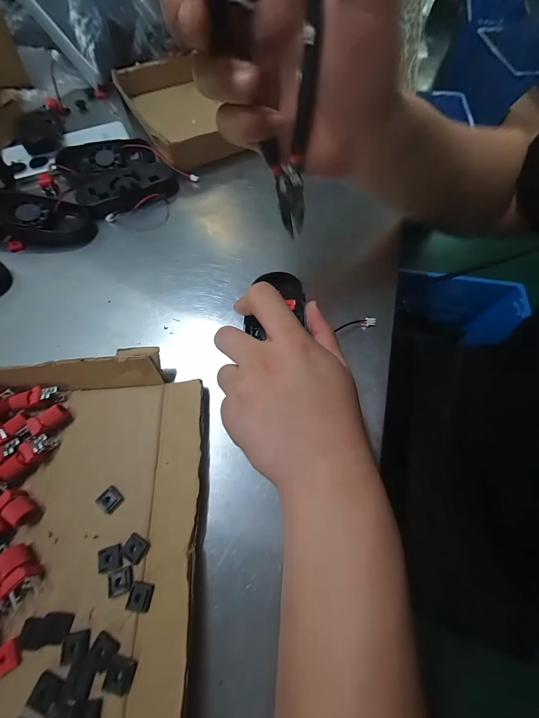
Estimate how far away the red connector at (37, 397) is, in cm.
21.4
